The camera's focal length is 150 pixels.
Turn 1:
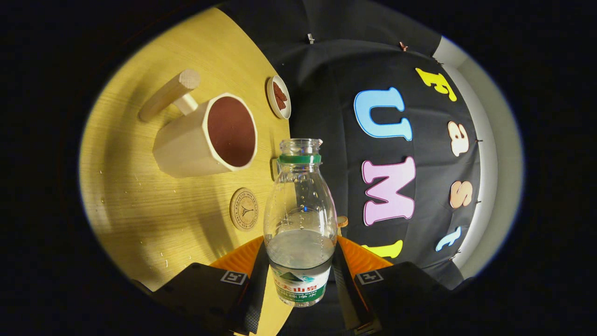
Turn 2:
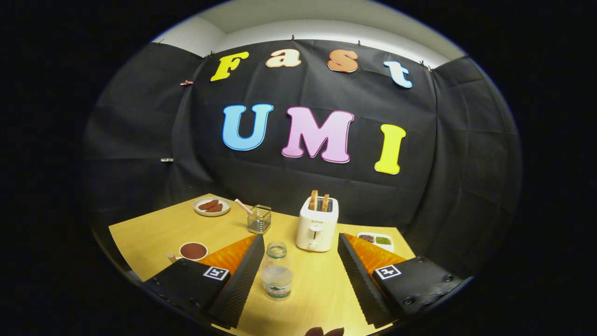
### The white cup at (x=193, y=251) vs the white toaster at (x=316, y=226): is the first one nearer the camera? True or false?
True

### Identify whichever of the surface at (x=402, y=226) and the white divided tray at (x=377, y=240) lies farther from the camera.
The surface at (x=402, y=226)

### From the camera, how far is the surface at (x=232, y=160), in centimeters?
~85.0 cm

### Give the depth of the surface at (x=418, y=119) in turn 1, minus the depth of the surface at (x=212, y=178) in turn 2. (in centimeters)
-32.0 cm

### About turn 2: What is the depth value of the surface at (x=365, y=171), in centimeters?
~74.7 cm

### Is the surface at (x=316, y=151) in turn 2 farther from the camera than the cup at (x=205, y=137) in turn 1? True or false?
True

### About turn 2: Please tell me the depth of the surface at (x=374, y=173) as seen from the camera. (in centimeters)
~74.2 cm

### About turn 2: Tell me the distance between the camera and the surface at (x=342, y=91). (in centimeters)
~69.5 cm

